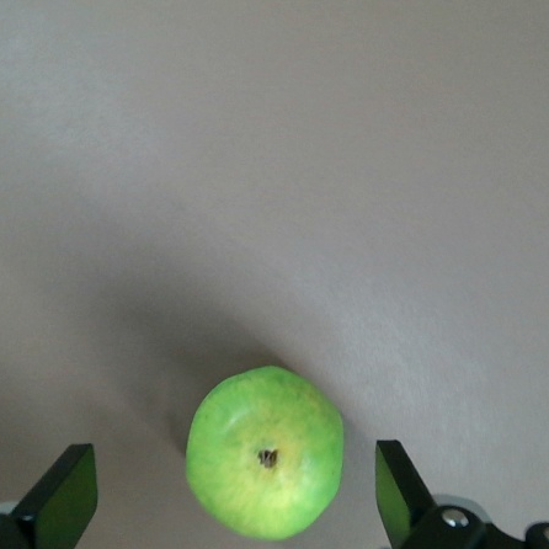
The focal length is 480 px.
The green apple is approximately 7.1 cm in width.
Measured from the camera, the green apple is 20.3 cm away.
